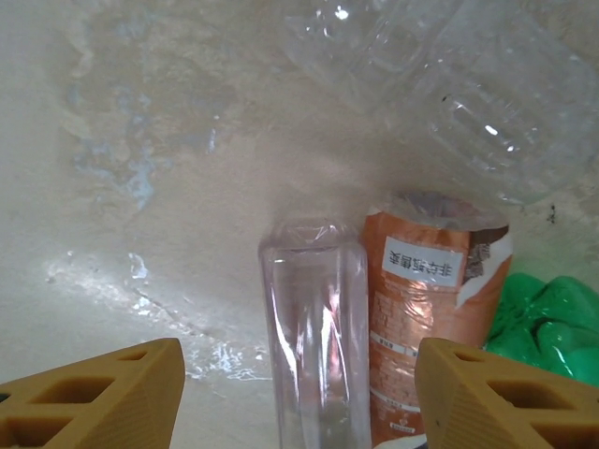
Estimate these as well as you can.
Prompt: With image x growing to the right, if the target is the green bottle at column 552, row 327 and the gripper is at the orange-labelled bottle at column 426, row 310, is the error (target x minus gripper x) negative or positive?
Response: positive

Prompt: A box must be placed so both the green bottle at column 552, row 327 and the orange-labelled bottle at column 426, row 310 are to its left in the image. Which one should it sit just beside, the green bottle at column 552, row 327 or the orange-labelled bottle at column 426, row 310?
Response: the green bottle

